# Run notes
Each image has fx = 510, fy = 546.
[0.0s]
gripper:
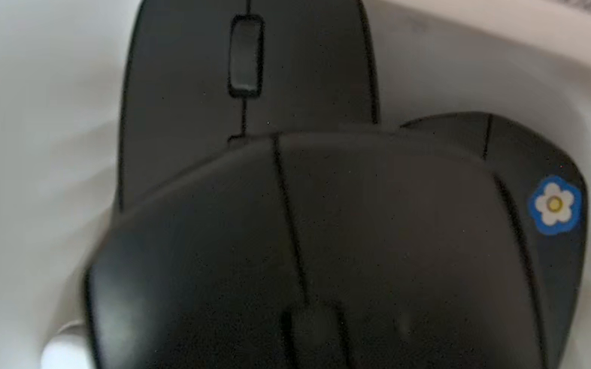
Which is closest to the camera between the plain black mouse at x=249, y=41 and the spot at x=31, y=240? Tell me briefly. The plain black mouse at x=249, y=41 is closest.
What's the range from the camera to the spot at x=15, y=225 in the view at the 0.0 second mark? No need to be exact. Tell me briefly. That's 142mm.
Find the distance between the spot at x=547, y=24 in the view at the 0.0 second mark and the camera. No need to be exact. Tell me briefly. 60mm or so.
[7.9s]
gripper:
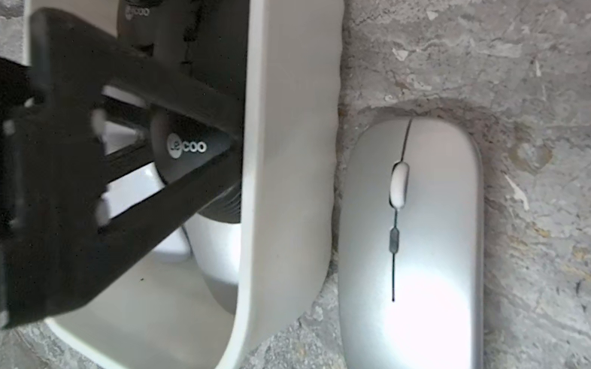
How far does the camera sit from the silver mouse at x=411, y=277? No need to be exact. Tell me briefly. Close to 179mm.
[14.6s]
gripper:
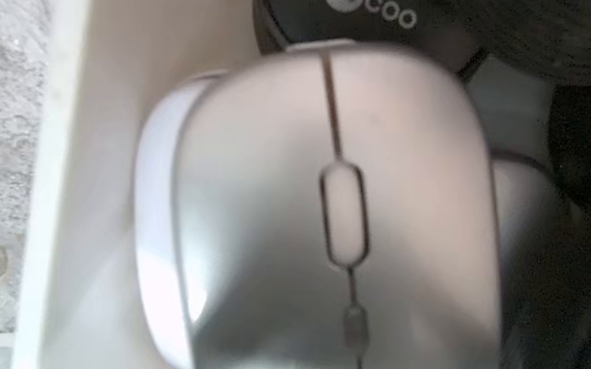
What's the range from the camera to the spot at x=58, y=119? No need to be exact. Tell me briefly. I'd estimate 87mm.
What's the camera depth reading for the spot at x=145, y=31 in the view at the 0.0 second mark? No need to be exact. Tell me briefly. That's 113mm.
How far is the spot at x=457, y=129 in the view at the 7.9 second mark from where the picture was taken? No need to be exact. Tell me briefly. About 175mm.
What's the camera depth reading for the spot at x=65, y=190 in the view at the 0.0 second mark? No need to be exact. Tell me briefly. Looks like 151mm.
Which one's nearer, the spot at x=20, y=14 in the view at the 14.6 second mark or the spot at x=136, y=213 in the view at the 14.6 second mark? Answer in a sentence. Pretty sure it's the spot at x=136, y=213 in the view at the 14.6 second mark.
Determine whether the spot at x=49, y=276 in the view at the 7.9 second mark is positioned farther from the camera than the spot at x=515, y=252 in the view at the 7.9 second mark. no
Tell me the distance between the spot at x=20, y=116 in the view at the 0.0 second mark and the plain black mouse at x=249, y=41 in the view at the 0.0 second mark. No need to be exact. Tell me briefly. 60mm or so.
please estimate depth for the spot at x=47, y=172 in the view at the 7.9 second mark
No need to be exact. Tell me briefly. It's roughly 126mm from the lens.
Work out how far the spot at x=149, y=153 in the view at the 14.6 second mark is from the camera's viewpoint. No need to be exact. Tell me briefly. It's roughly 107mm from the lens.
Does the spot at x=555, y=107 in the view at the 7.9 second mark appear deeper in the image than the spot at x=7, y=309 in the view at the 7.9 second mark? yes
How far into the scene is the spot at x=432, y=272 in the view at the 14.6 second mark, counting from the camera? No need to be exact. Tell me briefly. 89mm from the camera.
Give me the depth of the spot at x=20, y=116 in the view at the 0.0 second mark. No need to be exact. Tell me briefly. Looks like 127mm.
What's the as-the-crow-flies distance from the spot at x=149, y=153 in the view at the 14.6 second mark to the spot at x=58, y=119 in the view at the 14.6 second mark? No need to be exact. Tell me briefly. I get 22mm.
